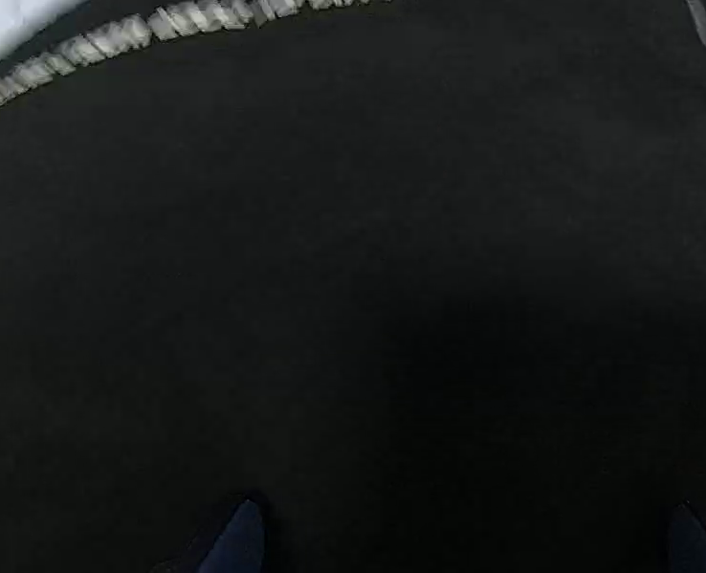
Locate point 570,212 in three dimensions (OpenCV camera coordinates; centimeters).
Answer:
(5.8, -2.1, 15.1)

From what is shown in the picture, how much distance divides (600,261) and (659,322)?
22mm

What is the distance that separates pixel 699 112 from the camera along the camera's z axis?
16.0cm

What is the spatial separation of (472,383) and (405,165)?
65mm

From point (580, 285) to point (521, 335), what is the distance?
0.02 metres

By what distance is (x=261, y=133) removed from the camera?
7.09 inches

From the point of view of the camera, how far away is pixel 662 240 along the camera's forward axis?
0.14 metres

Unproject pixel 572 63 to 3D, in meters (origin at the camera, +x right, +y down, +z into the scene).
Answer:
(0.068, -0.074, 0.174)

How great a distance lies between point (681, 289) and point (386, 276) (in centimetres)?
7.8

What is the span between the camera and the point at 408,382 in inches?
5.61

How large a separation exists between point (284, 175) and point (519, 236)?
70 millimetres

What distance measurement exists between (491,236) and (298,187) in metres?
0.06

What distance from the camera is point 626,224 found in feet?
0.48

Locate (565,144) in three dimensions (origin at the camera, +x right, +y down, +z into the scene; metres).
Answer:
(0.060, -0.042, 0.160)

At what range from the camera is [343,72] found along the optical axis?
18.5 centimetres

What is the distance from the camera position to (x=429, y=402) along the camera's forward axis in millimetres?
140

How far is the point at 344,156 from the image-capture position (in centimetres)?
17.1

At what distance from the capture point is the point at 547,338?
5.50 inches
